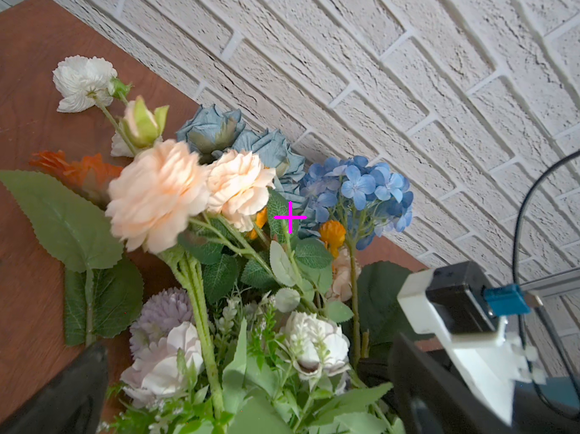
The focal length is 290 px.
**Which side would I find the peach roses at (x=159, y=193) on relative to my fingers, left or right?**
Going by the photo, left.

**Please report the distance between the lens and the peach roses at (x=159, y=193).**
Its depth is about 16.4 centimeters.

